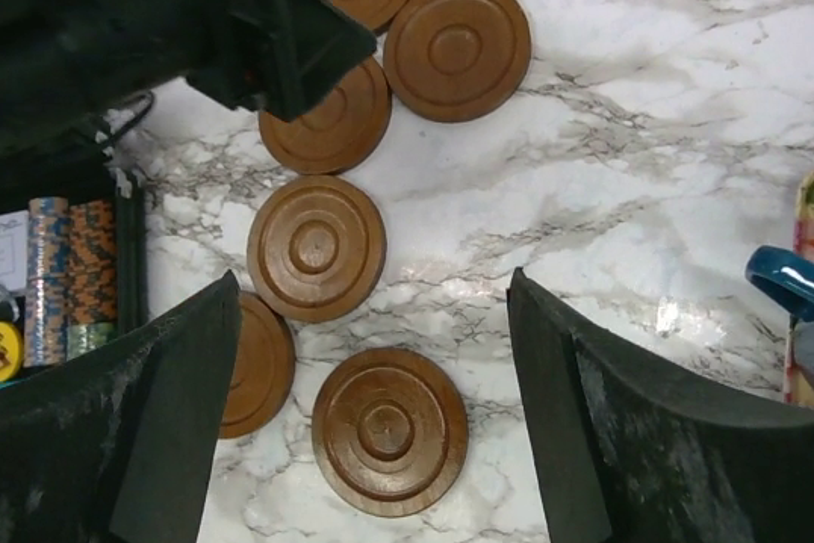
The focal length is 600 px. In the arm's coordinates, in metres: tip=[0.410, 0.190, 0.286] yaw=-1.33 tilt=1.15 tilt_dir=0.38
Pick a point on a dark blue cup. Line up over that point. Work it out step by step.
Dark blue cup: at (811, 294)
Where the gripper would land: (512, 339)
Offset right in the picture ≈ 0.145 m
Offset up in the picture ≈ 0.011 m
Picture right, in the arm's axes = (cos(yaw), sin(yaw)) = (cos(-1.33), sin(-1.33)) = (0.238, -0.971)
Picture up, in the arm's axes = (-sin(yaw), cos(yaw)) = (0.971, 0.238)
Move = offset right × picture right + offset up × picture up = 0.145 × (0.238, -0.971) + 0.011 × (0.971, 0.238) = (0.045, -0.138) m
Target = tip + move = (0.410, 0.190) + (0.045, -0.138) = (0.455, 0.052) m
Length of the move = √(0.045² + (-0.138)²) = 0.145 m
Lined up before moving (within 0.02 m)? 0.145 ≥ 0.02, so no
